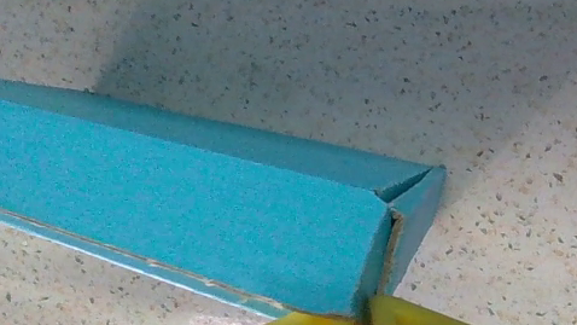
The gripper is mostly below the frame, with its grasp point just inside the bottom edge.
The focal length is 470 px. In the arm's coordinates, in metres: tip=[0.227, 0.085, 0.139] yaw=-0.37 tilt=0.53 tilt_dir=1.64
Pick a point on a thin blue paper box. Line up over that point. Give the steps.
Thin blue paper box: pixel (273, 224)
Spot straight below the gripper: (430, 222)
Error right in the image ≈ -0.017 m
Error up in the image ≈ 0.019 m
Image right, in the arm's axes = (cos(yaw), sin(yaw)) = (cos(-0.37), sin(-0.37)) = (0.932, -0.362)
Image up, in the arm's axes = (-sin(yaw), cos(yaw)) = (0.362, 0.932)
Move = error right × image right + error up × image up = -0.017 × (0.932, -0.362) + 0.019 × (0.362, 0.932) = (-0.009, 0.024) m
New position = tip + move = (0.227, 0.085) + (-0.009, 0.024) = (0.218, 0.109) m
Distance to move = √((-0.009)² + 0.024²) = 0.026 m
Already lined up (within 0.02 m)? 0.026 ≥ 0.02, so no
